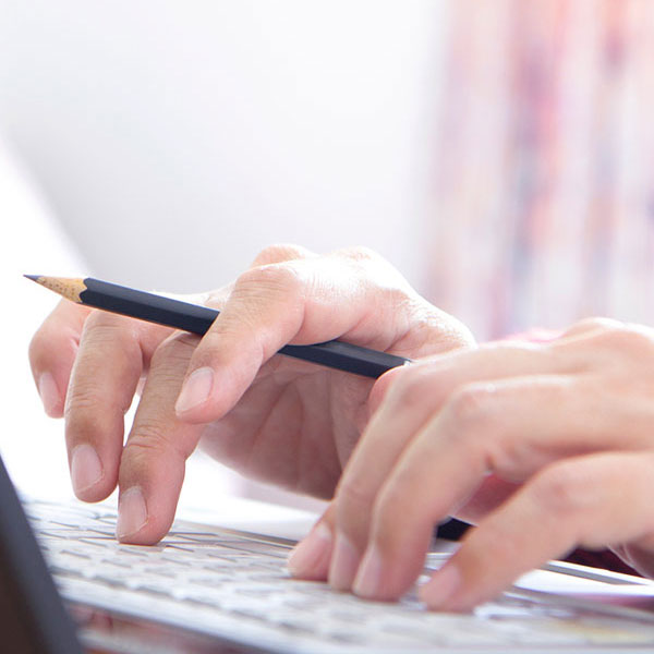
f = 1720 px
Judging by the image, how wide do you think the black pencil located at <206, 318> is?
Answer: 8 mm
